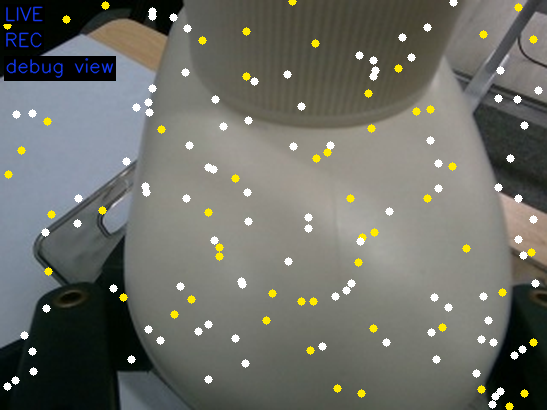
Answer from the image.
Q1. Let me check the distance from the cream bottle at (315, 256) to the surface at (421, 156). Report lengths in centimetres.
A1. Roughly 2.7 centimetres.

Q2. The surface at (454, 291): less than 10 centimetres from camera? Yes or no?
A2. Yes

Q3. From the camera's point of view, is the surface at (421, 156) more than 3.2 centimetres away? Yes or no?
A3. Yes

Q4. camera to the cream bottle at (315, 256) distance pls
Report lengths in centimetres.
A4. 5.9 centimetres from the camera.

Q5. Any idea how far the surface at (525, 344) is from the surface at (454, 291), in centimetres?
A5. About 2.0 centimetres.

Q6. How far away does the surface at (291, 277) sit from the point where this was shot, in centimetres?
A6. Roughly 5.9 centimetres.

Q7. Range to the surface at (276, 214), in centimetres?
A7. Somewhere near 6.1 centimetres.

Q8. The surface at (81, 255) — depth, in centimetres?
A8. About 19.7 centimetres from the camera.

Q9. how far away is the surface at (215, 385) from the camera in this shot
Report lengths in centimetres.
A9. Estimated at 6.1 centimetres.

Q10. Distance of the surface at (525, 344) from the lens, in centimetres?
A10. About 6.9 centimetres from the camera.

